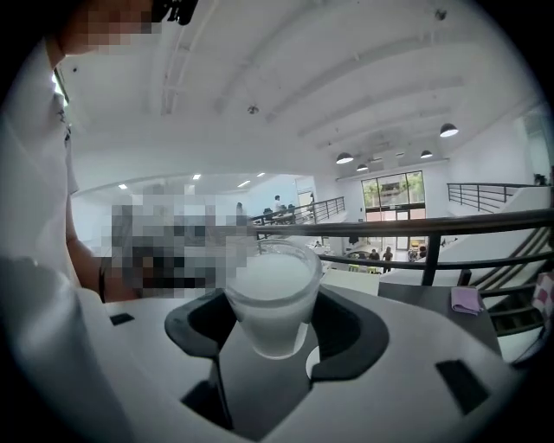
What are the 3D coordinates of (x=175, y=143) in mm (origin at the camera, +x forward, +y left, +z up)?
(1945, 1964, 1490)

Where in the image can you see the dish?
(313, 363)

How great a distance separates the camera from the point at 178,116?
1.832m

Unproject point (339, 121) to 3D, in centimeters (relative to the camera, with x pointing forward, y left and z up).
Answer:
(330.4, -196.6, 308.6)

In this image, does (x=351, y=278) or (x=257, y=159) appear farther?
(x=257, y=159)

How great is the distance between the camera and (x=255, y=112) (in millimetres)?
1948

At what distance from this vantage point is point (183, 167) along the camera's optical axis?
7.130ft

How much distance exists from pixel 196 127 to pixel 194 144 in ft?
1.221

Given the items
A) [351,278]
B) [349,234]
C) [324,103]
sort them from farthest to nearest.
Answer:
[324,103], [349,234], [351,278]

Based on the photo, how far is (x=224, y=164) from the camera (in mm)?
2788

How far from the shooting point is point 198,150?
2310 millimetres

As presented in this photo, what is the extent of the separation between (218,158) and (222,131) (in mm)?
679

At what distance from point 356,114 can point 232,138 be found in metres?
3.665

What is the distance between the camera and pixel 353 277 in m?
0.517

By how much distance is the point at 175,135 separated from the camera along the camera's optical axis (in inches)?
74.97

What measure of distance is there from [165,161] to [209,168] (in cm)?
91.2

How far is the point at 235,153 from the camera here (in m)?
2.908

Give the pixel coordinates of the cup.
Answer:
[270, 298]

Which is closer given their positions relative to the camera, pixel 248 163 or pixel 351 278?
pixel 351 278
